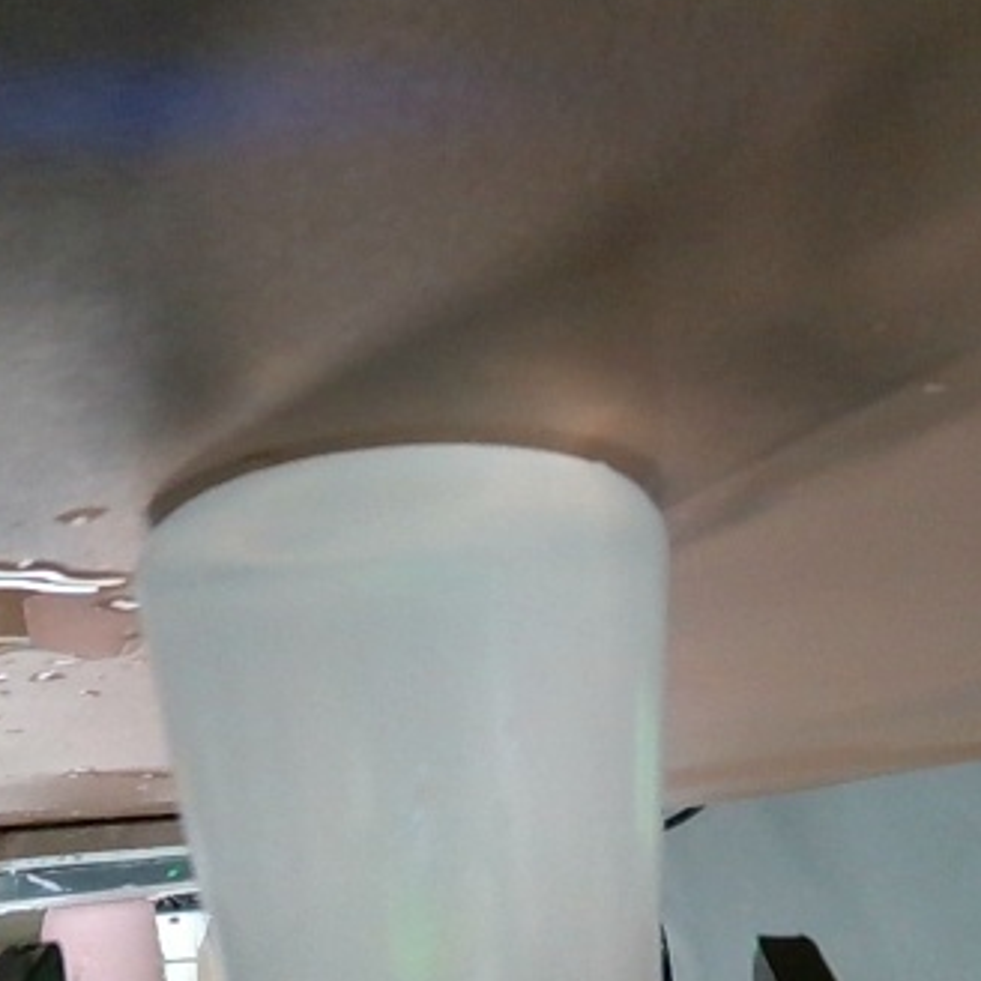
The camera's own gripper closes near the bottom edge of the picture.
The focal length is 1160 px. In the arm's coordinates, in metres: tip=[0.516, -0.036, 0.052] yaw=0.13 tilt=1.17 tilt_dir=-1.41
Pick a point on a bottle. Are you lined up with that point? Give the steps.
Bottle: pixel (414, 704)
Going straight down, the gripper lands at: (388, 571)
Error right in the image ≈ 0.005 m
Error up in the image ≈ 0.046 m, ignoring height (the point only appears below the landing spot because of the viewpoint)
Image right, in the arm's axes = (cos(yaw), sin(yaw)) = (cos(0.13), sin(0.13)) = (0.992, 0.130)
Image up, in the arm's axes = (-sin(yaw), cos(yaw)) = (-0.130, 0.992)
Move = error right · image right + error up · image up = 0.005 · (0.992, 0.130) + 0.046 · (-0.130, 0.992) = (-0.001, 0.046) m
New position = tip + move = (0.516, -0.036) + (-0.001, 0.046) = (0.515, 0.010) m
Length of the move = √((-0.001)² + 0.046²) = 0.046 m
Lined up (within 0.02 m)? 0.046 ≥ 0.02, so no
